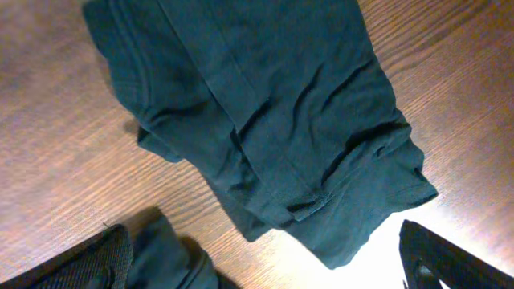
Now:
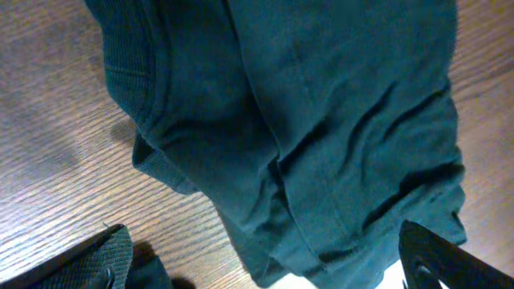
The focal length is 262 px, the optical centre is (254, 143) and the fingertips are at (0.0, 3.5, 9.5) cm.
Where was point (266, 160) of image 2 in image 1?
[226, 133]
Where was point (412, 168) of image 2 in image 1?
[354, 129]
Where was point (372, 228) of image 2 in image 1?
[328, 182]
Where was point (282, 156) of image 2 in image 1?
[238, 129]
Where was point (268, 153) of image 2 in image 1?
[226, 127]
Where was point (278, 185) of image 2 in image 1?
[241, 152]
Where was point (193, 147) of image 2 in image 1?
[172, 126]
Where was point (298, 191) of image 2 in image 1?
[257, 155]
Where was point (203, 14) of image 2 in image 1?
[161, 40]
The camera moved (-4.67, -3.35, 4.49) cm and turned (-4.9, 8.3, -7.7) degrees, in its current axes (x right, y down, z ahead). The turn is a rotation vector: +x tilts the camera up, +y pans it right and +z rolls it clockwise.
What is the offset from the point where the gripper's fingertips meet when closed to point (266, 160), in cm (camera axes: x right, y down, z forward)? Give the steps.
Match in image 1: (226, 133)
Lens distortion: small
Without the rotation = (226, 133) rotated by (4.9, -8.3, 7.7) degrees = (190, 103)
Parallax in x = 190 - 266 = -76 px
Pixels from centre = 190 - 254 = -64 px
Depth = (focal length × move right - pixels from centre × move ahead) / parallax = (262 × (-4.67) - (-64) × 4.49) / (-76) = (-1223.54 - (-287.36)) / (-76) = -936.18 / (-76) = 12.3 cm
Right of the camera = (x - centre x) × depth / focal length = (266 - 254) × 12.3 / 262 = 0.6 cm
Down from the camera = (y - centre y) × depth / focal length = (160 - 143) × 12.3 / 262 = 0.8 cm
Offset = (right, down, depth) - fingertips = (0.6, 0.8, 12.3) - (0.0, 3.5, 9.5) = (0.6, -2.7, 2.8) cm
If I closed now, would that point be between the fingertips? no
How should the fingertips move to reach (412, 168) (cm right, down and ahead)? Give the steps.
Match in image 1: (354, 129)
Lens distortion: small
Without the rotation = (354, 129) rotated by (4.9, -8.3, 7.7) degrees = (315, 118)
Parallax in x = 315 - 412 = -97 px
Pixels from centre = 315 - 254 = 61 px
Depth = (focal length × move right - pixels from centre × move ahead) / parallax = (262 × (-4.67) - 61 × 4.49) / (-97) = (-1223.54 - 273.89) / (-97) = -1497.43 / (-97) = 15.4 cm
Right of the camera = (x - centre x) × depth / focal length = (412 - 254) × 15.4 / 262 = 9.3 cm
Down from the camera = (y - centre y) × depth / focal length = (168 - 143) × 15.4 / 262 = 1.5 cm
Offset = (right, down, depth) - fingertips = (9.3, 1.5, 15.4) - (0.0, 3.5, 9.5) = (9.3, -2.0, 5.9) cm
If I closed now, would that point be between the fingertips? no
